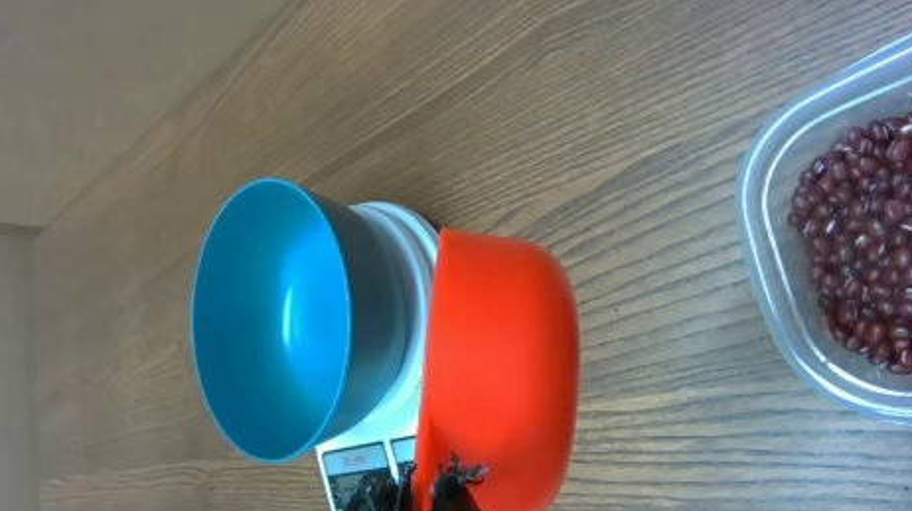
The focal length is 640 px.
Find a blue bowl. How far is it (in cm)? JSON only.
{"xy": [301, 316], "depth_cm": 45.4}
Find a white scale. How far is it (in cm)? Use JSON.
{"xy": [370, 450], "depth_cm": 42.9}
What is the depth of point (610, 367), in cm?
33.8
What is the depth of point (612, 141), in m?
0.343
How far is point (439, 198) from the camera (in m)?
0.426
